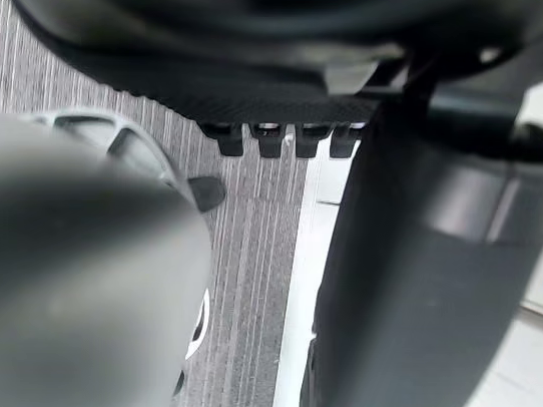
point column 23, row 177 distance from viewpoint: 10.2 centimetres.
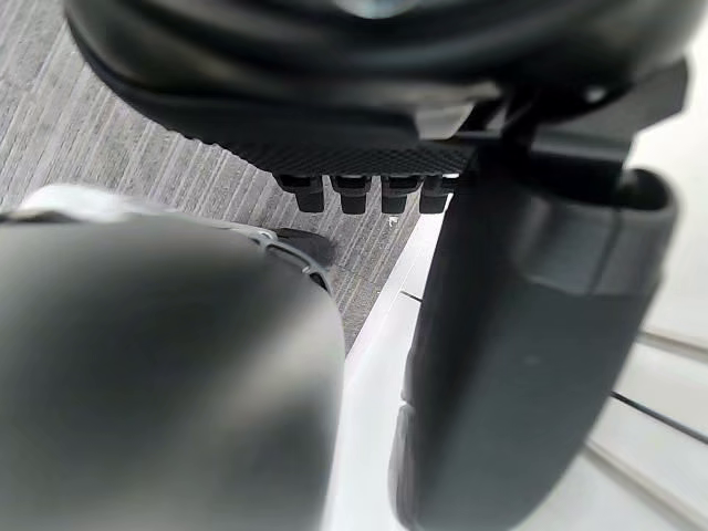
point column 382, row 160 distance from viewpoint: 6.6 centimetres.
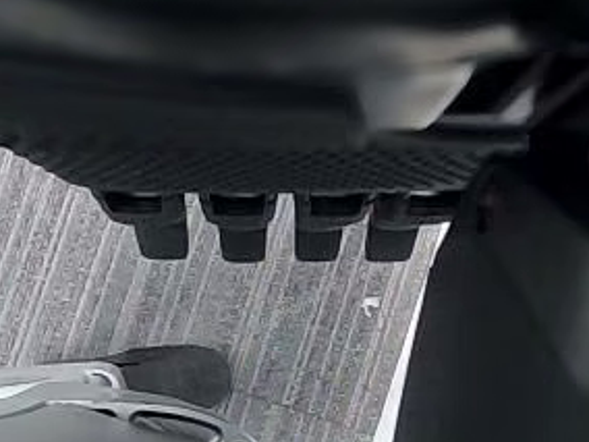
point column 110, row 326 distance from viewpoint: 59.1 centimetres.
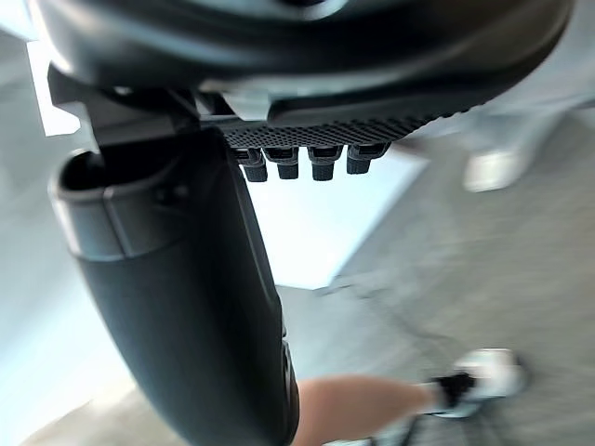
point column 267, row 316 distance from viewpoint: 7.1 centimetres.
